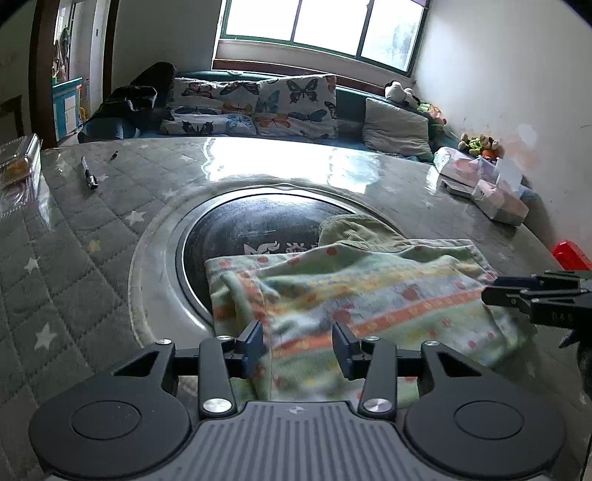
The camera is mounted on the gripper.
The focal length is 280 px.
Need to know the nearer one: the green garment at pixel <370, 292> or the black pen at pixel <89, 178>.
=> Of the two, the green garment at pixel <370, 292> and the black pen at pixel <89, 178>, the one nearest the camera is the green garment.
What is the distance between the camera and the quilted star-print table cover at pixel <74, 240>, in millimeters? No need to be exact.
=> The camera sees the quilted star-print table cover at pixel <74, 240> at a depth of 215 mm.
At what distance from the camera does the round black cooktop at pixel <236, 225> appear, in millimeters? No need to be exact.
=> The round black cooktop at pixel <236, 225> sits 288 mm from the camera.
